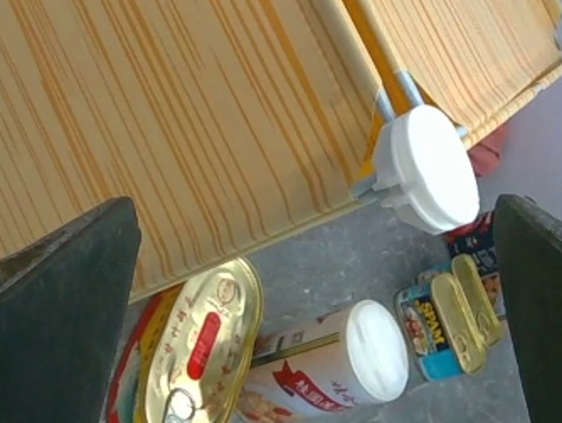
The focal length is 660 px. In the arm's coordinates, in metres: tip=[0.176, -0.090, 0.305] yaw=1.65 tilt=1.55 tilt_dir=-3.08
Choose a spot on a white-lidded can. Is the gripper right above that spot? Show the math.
White-lidded can: at (339, 361)
Going straight down, the gripper lands at: (310, 200)
Gap right in the image ~ 0.228 m
Gap up in the image ~ 0.060 m, after correcting for the viewing angle (in raw pixels, the point is below the landing spot)
Image right, in the arm's axes = (cos(yaw), sin(yaw)) = (cos(1.65), sin(1.65)) = (-0.079, 0.997)
Image up, in the arm's axes = (-sin(yaw), cos(yaw)) = (-0.997, -0.079)
Move = gap right * image right + gap up * image up = 0.228 * (-0.079, 0.997) + 0.060 * (-0.997, -0.079) = (-0.078, 0.223) m
Goal = tip + move = (0.176, -0.090) + (-0.078, 0.223) = (0.098, 0.133) m
Distance to move = sqrt((-0.078)**2 + 0.223**2) = 0.236 m
Lined up (within 0.02 m)? 0.236 >= 0.02, so no
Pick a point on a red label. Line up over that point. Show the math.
Red label: at (295, 385)
Going straight down, the gripper lands at: (310, 200)
Gap right in the image ~ 0.232 m, after correcting for the viewing angle (in raw pixels, the point is left of the landing spot)
Gap up in the image ~ 0.054 m, after correcting for the viewing angle (in raw pixels, the point is below the landing spot)
Image right, in the arm's axes = (cos(yaw), sin(yaw)) = (cos(1.65), sin(1.65)) = (-0.079, 0.997)
Image up, in the arm's axes = (-sin(yaw), cos(yaw)) = (-0.997, -0.079)
Move = gap right * image right + gap up * image up = 0.232 * (-0.079, 0.997) + 0.054 * (-0.997, -0.079) = (-0.072, 0.227) m
Goal = tip + move = (0.176, -0.090) + (-0.072, 0.227) = (0.104, 0.137) m
Distance to move = sqrt((-0.072)**2 + 0.227**2) = 0.238 m
Lined up before moving (within 0.02 m)? 0.238 >= 0.02, so no
